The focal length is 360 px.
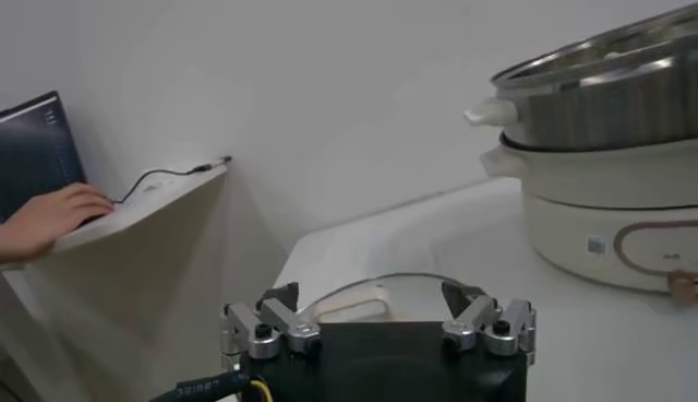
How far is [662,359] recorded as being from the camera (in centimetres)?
27.2

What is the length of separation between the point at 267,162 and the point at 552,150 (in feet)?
1.883

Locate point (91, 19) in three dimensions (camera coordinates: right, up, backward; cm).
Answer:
(-52.3, 37.0, -71.0)

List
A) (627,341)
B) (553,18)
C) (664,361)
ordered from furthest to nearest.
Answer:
(553,18) → (627,341) → (664,361)

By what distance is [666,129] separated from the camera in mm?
256

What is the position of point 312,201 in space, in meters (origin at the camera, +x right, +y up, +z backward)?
(-0.087, 0.006, -0.786)

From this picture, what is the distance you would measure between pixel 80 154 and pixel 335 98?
60.2 centimetres

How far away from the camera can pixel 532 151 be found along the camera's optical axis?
1.117ft

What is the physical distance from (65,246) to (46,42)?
0.524 metres

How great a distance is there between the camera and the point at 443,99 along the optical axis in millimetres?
695

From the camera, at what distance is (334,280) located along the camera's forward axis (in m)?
0.563

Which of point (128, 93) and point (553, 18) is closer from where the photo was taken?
point (553, 18)

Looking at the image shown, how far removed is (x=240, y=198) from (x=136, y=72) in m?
0.331

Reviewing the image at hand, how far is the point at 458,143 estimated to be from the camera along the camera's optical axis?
72.0 centimetres

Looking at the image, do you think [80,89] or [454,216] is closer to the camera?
[454,216]

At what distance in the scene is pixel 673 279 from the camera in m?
0.292

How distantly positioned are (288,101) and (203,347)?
677 millimetres

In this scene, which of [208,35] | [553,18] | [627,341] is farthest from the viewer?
[208,35]

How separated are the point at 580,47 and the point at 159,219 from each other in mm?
868

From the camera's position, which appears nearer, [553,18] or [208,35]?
[553,18]

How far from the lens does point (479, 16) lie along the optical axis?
0.643 m

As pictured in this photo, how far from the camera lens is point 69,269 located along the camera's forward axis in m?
0.897

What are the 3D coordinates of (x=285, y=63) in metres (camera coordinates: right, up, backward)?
(-0.132, 0.275, -0.701)
